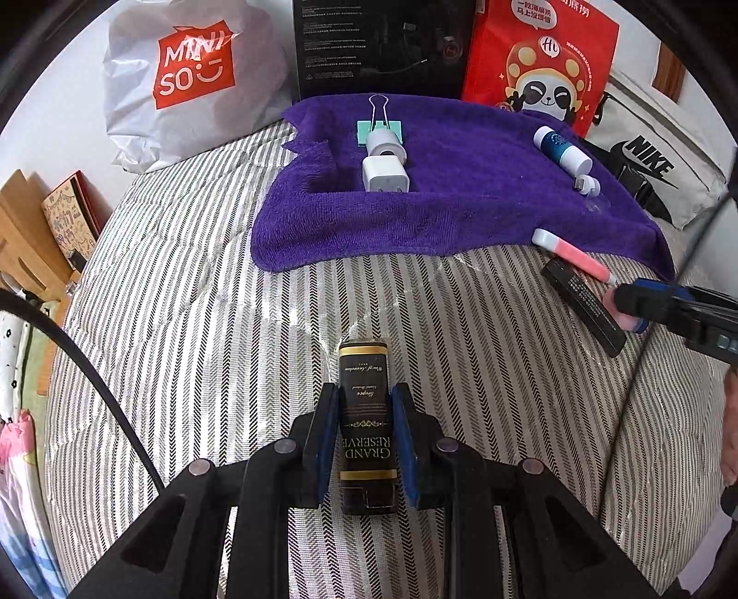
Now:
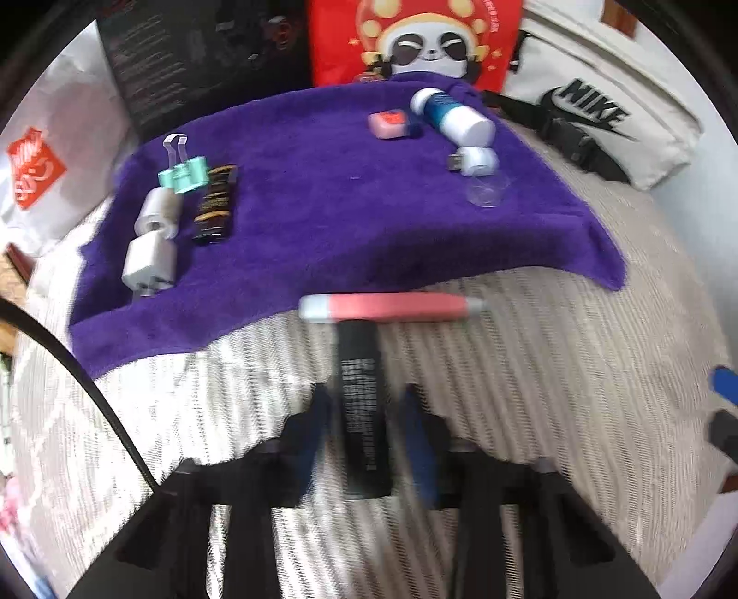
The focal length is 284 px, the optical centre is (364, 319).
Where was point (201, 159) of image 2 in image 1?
[399, 123]
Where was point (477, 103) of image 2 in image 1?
[579, 145]
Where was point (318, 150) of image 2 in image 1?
[486, 150]
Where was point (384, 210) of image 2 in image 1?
[548, 202]
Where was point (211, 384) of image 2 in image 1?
[466, 283]
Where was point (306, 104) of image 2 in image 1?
[466, 113]
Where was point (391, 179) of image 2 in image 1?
[543, 185]
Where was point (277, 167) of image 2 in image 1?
[460, 152]
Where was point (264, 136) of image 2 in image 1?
[434, 127]
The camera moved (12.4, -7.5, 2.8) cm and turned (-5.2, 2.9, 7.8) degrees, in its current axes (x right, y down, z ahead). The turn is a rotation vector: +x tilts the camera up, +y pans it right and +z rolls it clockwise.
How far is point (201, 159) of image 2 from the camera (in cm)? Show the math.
Same point in image 1: (399, 123)
Lens distortion: too large to triangulate
Depth ≈ 17.1 cm
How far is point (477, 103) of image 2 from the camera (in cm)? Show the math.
Same point in image 1: (579, 145)
Lens distortion: too large to triangulate
Depth ≈ 19.1 cm
